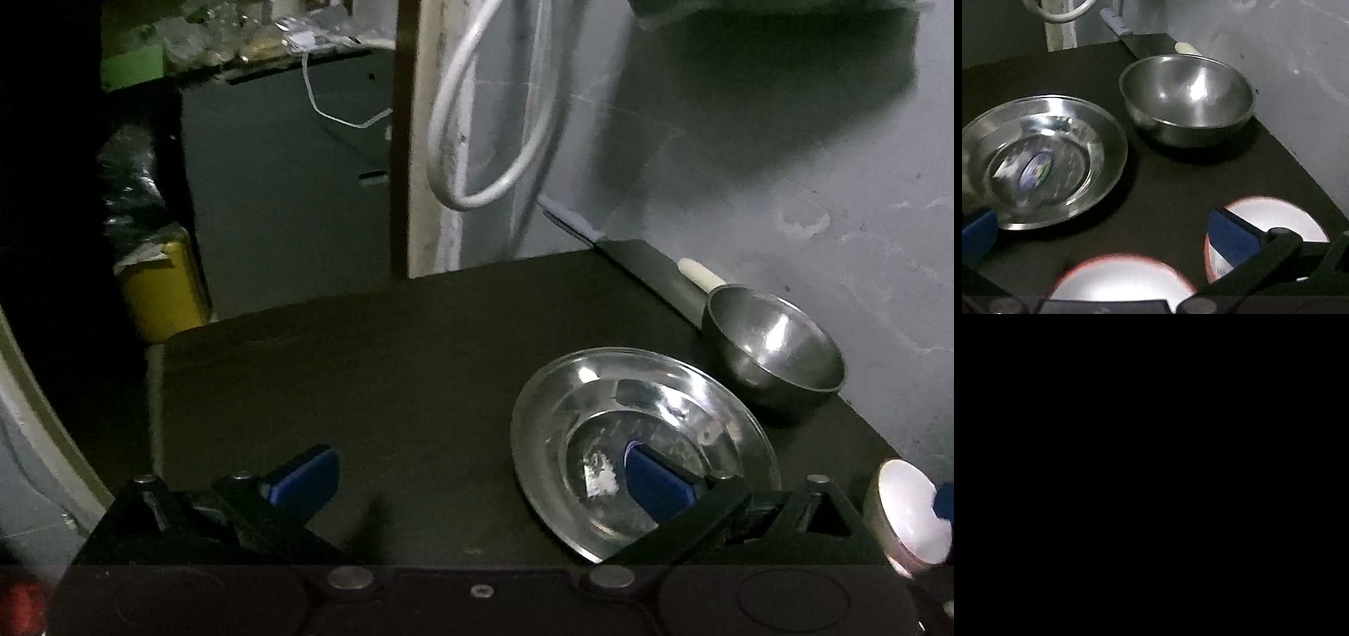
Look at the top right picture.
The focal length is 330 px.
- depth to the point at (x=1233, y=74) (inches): 12.1
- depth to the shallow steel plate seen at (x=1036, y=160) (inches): 10.8
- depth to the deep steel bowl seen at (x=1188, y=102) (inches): 12.5
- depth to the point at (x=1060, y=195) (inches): 9.7
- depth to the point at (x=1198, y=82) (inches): 12.6
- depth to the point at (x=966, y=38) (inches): 34.3
